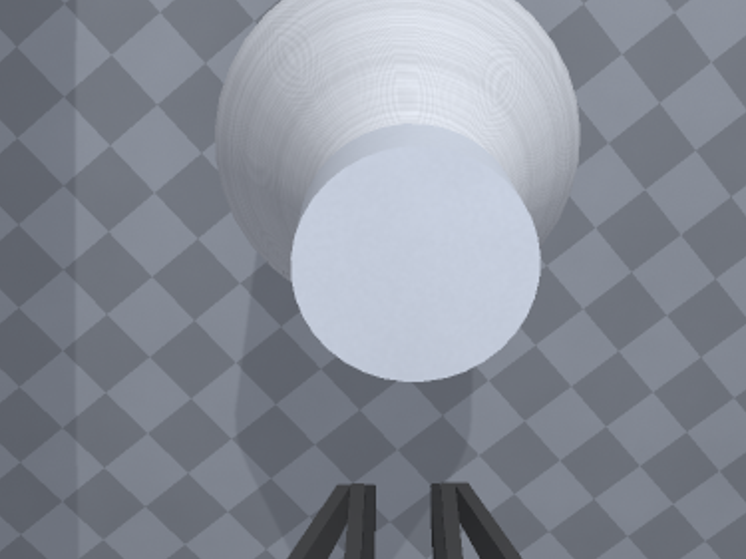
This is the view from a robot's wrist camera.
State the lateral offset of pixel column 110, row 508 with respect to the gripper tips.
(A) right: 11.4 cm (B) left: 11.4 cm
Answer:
B
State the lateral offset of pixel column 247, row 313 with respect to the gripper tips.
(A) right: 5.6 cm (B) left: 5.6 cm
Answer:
B
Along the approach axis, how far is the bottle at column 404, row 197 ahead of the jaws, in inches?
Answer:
0.3 in
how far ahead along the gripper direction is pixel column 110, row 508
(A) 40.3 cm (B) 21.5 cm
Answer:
B
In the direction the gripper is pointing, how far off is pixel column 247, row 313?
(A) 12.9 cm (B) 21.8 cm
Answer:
B
